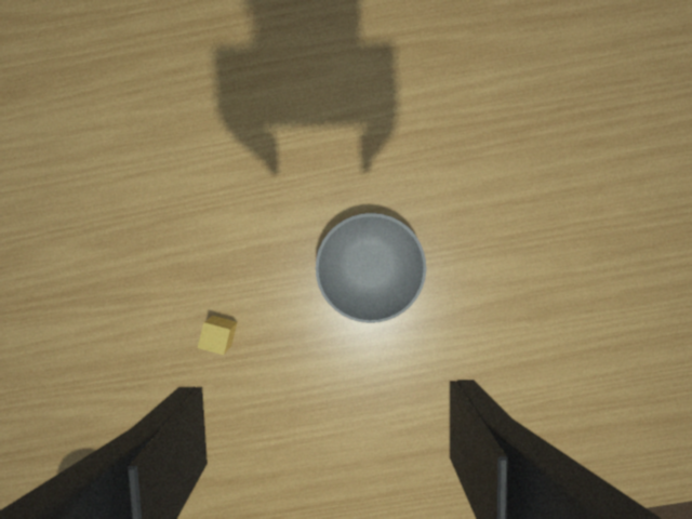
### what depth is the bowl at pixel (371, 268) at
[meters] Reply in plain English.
Along the camera's viewing axis, the bowl at pixel (371, 268) is 0.425 meters out.

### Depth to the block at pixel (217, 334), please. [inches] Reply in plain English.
Along the camera's viewing axis, the block at pixel (217, 334) is 16.2 inches out.

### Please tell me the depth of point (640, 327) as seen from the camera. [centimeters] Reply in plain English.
Point (640, 327) lies at roughly 43.4 centimeters from the camera.

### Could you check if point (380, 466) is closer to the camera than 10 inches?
no

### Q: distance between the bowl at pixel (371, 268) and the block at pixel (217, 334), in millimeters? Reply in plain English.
Taking depth into account, the bowl at pixel (371, 268) and the block at pixel (217, 334) are 170 millimeters apart.

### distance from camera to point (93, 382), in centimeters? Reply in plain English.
Looking through the camera, point (93, 382) is about 44.8 centimeters away.

